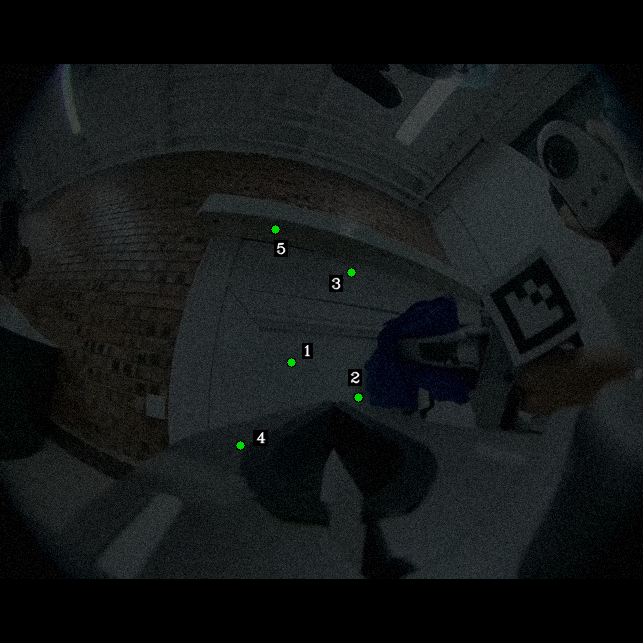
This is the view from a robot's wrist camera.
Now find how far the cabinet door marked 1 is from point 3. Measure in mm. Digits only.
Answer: 181
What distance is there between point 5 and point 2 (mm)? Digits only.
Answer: 273
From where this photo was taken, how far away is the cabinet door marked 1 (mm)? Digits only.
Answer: 199
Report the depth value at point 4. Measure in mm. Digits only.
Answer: 53
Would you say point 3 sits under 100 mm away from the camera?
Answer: No.
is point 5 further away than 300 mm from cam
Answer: No.
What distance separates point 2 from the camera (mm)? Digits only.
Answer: 210
